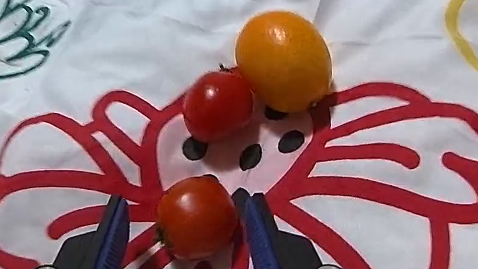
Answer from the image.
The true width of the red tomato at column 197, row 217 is 3 cm.
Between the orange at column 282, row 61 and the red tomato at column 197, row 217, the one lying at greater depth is the orange.
